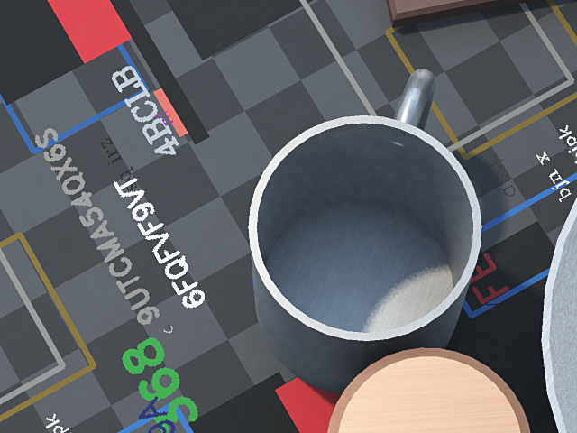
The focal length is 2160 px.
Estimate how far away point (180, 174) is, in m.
0.913
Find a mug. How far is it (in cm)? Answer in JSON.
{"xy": [362, 242], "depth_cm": 90.0}
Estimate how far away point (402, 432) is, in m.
0.772
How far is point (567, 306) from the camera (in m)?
0.864
